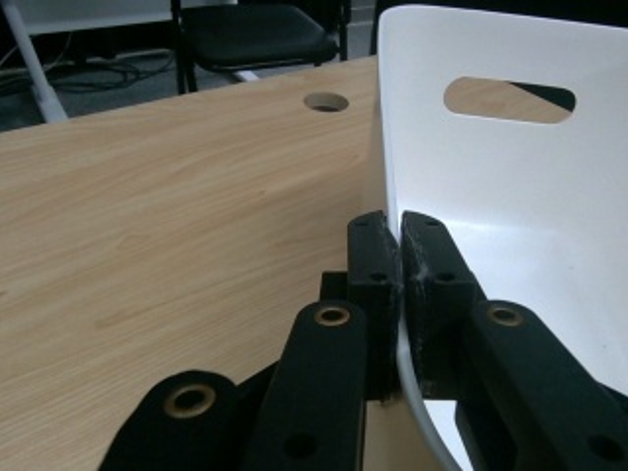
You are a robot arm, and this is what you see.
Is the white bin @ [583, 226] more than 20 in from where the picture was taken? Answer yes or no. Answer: No.
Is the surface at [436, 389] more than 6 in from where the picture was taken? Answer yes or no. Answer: No.
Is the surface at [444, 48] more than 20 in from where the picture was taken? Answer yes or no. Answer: No.
